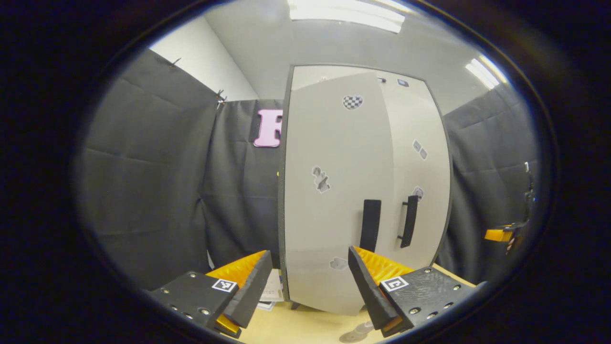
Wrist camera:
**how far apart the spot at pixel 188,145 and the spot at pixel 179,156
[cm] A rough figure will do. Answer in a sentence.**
From the spot at pixel 188,145 to the spot at pixel 179,156 it is 11 centimetres.

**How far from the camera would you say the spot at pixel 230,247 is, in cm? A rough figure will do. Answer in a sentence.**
Measured from the camera, the spot at pixel 230,247 is 81 centimetres away.

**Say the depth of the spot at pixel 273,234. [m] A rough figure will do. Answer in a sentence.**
The camera sees the spot at pixel 273,234 at a depth of 0.88 metres.

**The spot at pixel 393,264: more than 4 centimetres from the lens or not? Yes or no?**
Yes

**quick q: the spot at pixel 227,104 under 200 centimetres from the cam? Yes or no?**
Yes

